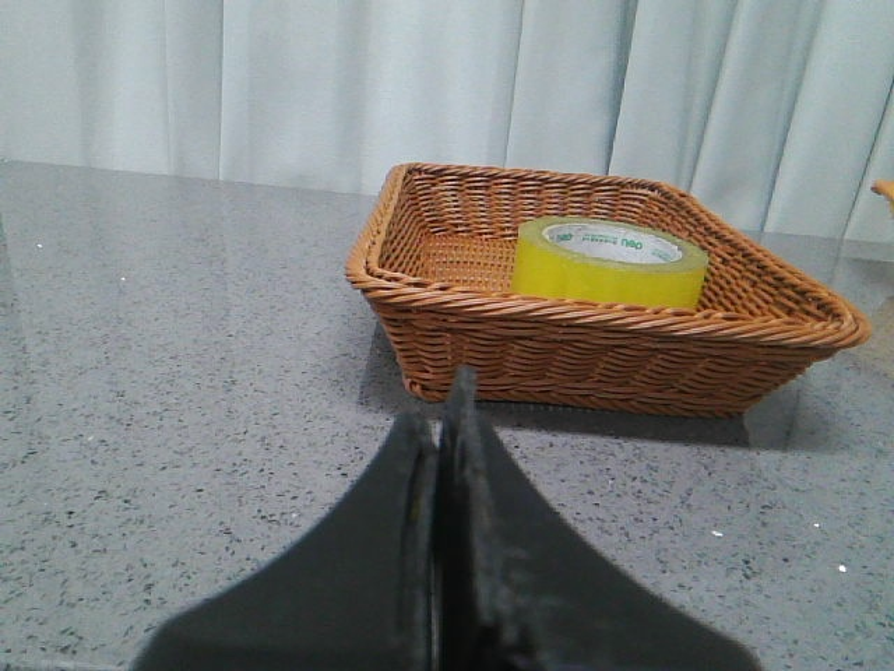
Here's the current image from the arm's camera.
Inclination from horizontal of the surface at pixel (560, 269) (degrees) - 86 deg
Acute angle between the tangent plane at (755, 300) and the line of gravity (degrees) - 24 deg
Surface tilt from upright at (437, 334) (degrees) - 27 deg
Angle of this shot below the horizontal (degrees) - 23 deg
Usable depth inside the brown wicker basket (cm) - 5.9 cm
